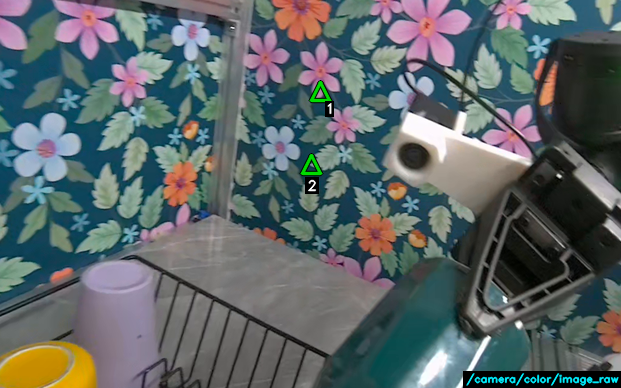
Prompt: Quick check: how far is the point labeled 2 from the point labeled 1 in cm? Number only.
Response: 13.9

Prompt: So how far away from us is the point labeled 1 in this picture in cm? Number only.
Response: 82.4

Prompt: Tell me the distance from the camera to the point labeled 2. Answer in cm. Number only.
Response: 87.2

